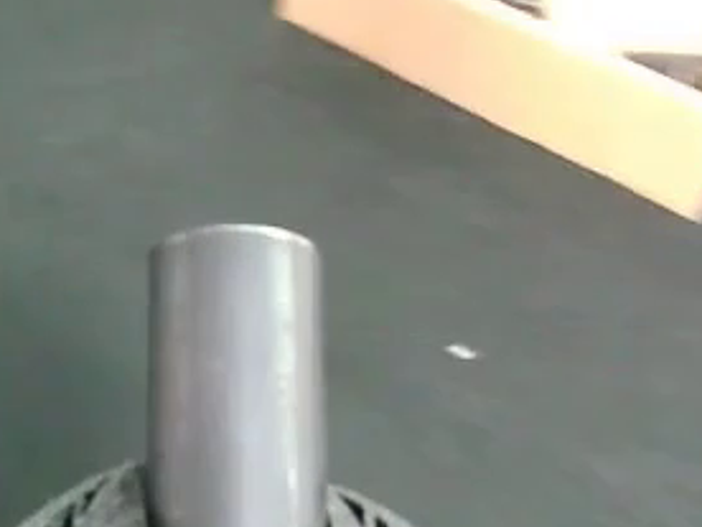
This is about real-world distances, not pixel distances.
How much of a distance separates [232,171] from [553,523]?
0.143m

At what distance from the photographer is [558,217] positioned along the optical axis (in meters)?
0.354

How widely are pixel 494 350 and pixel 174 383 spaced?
0.202m

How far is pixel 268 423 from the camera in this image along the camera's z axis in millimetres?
124

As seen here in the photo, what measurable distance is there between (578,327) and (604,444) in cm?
3.9

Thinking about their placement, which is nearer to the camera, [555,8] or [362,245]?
[362,245]

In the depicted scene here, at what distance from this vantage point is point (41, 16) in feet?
1.273

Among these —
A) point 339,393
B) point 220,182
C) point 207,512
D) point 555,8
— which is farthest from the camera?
point 555,8

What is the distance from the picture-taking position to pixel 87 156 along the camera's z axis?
349mm

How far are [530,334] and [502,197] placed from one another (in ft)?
0.171

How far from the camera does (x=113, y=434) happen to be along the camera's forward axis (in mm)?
287

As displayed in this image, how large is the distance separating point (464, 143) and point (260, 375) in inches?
10.00

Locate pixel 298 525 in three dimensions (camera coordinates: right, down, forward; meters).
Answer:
(-0.006, 0.028, 0.122)

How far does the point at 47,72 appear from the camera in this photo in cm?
37.1

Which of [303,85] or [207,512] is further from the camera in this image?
[303,85]

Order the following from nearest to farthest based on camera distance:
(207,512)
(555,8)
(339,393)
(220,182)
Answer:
(207,512) < (339,393) < (220,182) < (555,8)

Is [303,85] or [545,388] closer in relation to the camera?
[545,388]

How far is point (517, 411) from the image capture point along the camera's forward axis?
305mm

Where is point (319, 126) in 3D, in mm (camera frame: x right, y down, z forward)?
(-10, -43, 368)

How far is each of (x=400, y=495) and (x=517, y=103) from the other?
0.442 feet

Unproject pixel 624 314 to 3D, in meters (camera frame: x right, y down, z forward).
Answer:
(0.078, 0.015, 0.331)

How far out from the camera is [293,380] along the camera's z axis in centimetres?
12.7

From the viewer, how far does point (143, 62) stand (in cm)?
37.9
